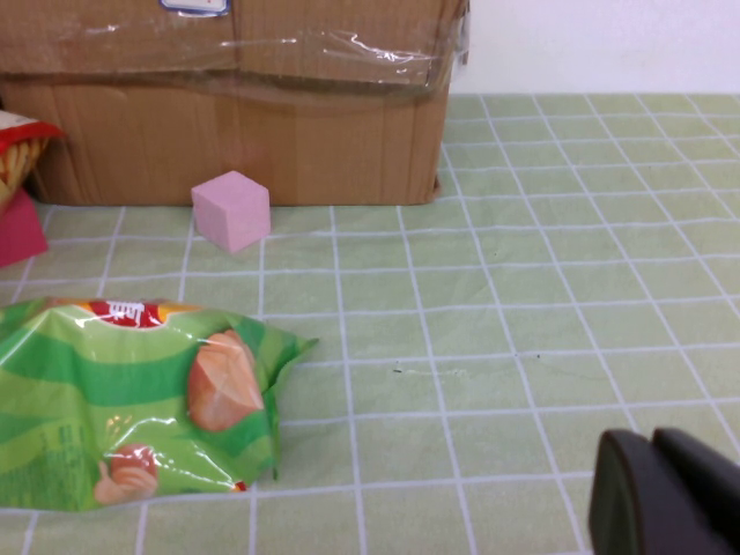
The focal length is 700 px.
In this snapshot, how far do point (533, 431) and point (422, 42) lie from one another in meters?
0.24

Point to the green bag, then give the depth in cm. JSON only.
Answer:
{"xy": [128, 399], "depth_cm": 30.0}

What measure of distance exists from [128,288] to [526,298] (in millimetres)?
249

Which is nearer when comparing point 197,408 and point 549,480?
point 197,408

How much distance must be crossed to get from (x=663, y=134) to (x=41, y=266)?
1.651 feet

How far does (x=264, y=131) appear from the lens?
46.4cm

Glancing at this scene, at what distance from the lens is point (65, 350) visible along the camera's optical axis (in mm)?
290

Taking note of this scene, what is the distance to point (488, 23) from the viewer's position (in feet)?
2.03

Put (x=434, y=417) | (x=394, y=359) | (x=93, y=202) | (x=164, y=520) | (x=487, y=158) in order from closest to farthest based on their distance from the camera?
(x=164, y=520) → (x=434, y=417) → (x=394, y=359) → (x=93, y=202) → (x=487, y=158)

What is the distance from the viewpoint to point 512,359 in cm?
40.5

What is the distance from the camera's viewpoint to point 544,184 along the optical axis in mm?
545

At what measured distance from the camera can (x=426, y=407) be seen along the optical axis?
0.38 m

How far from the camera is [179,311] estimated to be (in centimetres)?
30.7

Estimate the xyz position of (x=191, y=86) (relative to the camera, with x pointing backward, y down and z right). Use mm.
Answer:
(-436, -128, -109)

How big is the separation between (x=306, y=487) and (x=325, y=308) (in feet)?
0.41

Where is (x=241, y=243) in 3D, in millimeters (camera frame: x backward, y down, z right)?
(-468, -33, -85)

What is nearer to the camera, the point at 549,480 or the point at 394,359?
the point at 549,480

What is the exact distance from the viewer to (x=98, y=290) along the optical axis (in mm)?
434
